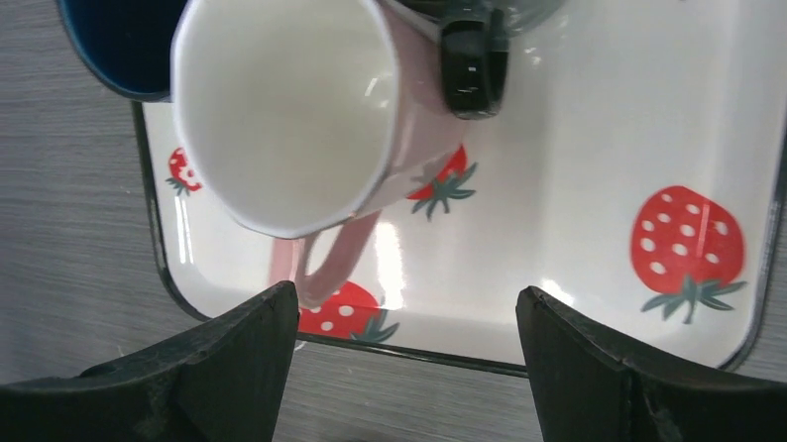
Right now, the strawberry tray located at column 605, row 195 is 117 millimeters from the gripper tips.
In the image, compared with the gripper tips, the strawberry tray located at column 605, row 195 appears higher.
